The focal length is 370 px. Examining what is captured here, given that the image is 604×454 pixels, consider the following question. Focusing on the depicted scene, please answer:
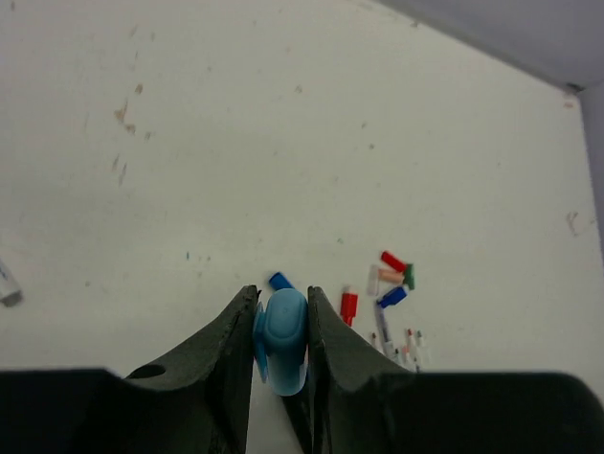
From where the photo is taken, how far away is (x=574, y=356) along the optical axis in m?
0.577

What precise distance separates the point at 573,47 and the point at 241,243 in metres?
0.700

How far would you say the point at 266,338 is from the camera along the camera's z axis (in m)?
0.117

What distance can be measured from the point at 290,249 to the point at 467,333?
10.61 inches

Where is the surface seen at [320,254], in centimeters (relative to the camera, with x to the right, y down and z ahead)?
(1.9, 2.8, 38.5)

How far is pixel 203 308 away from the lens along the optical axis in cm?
32.1

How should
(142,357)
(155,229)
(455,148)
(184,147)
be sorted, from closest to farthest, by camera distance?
(142,357), (155,229), (184,147), (455,148)

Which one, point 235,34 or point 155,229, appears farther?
point 235,34

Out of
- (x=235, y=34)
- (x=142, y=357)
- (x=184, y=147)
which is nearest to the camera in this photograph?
(x=142, y=357)

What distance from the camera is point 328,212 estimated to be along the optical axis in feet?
1.308

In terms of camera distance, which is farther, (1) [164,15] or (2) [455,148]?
(2) [455,148]

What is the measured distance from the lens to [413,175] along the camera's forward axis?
47.0 centimetres

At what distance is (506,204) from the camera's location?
21.90 inches

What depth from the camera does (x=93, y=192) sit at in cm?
29.5

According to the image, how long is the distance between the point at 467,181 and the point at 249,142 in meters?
0.323

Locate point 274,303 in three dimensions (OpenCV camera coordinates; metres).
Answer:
(-0.009, 0.025, 0.125)

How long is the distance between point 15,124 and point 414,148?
1.350 ft

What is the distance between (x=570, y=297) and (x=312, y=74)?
55.0 cm

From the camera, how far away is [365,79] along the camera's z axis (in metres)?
0.458

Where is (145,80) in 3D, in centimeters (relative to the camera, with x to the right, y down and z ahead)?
(-13.8, -12.8, 32.9)

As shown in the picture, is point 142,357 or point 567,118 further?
point 567,118

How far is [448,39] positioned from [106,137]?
1.644 ft

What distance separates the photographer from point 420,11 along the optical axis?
0.544m
